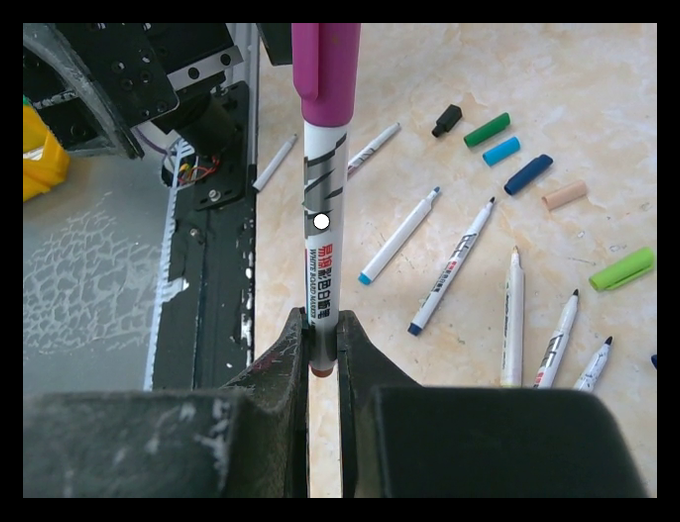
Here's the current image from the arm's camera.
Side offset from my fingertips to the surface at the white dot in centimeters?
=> 0.1 cm to the left
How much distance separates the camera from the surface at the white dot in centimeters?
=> Around 9.8 cm
